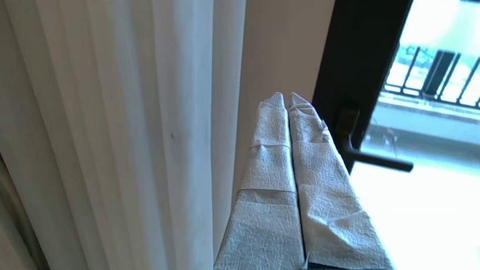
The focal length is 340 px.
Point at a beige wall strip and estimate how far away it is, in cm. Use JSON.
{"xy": [282, 13], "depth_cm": 41.7}
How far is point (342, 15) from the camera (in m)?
0.466
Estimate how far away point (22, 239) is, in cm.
46.6
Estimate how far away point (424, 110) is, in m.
2.115
